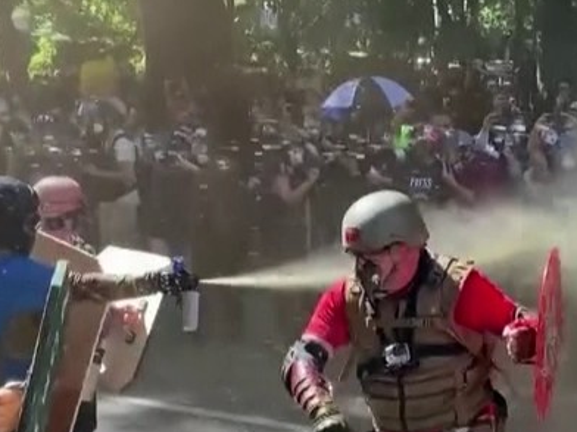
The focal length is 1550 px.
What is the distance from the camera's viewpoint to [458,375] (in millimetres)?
4993

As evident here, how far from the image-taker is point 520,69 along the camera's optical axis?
76.0 ft

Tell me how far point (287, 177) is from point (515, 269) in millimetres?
2882

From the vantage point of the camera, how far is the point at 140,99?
21526 mm

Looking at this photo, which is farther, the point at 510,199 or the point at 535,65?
the point at 535,65

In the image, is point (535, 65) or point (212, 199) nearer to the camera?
point (212, 199)

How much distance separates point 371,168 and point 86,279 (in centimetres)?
1120

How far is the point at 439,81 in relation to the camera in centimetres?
2371

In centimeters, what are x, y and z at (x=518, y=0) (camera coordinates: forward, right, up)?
(1973, 293, 274)

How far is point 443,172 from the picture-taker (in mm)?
15365

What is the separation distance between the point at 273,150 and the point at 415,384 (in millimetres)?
12015

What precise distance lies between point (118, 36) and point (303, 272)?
26.9 metres

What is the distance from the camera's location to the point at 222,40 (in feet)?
65.9

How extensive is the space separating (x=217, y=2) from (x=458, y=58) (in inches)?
185

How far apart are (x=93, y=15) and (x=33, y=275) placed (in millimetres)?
34468

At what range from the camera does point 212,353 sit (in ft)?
37.1

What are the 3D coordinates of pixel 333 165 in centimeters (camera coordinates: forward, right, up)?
(1630, 47, 53)

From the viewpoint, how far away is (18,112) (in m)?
24.9

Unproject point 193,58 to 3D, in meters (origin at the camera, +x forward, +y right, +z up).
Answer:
(19.90, -1.17, 1.98)

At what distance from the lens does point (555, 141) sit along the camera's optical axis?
16036 mm
